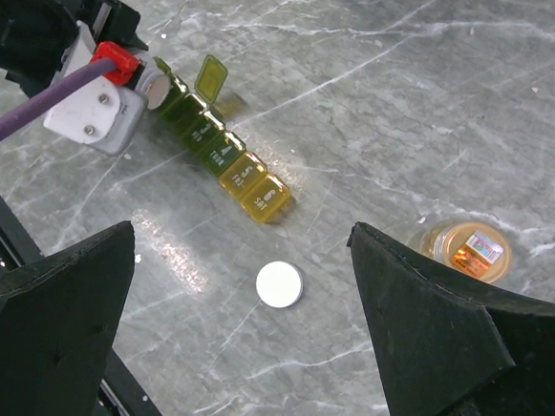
How much jaw opening does the white round cap near column 280, row 280 require? Measure in millimeters.

approximately 39 millimetres

